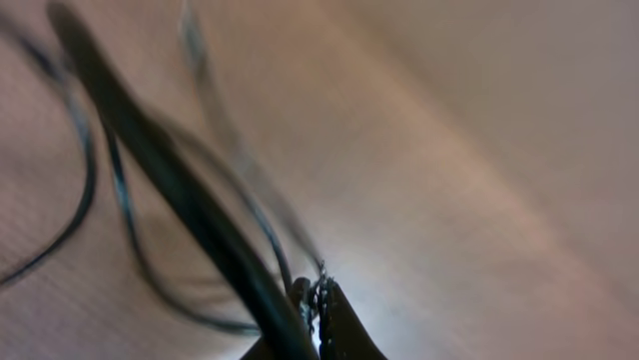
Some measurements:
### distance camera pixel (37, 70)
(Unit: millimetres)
209 mm

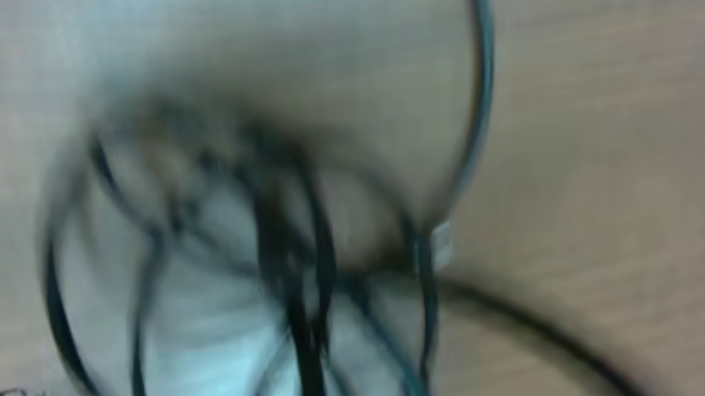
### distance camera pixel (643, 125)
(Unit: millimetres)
210 mm

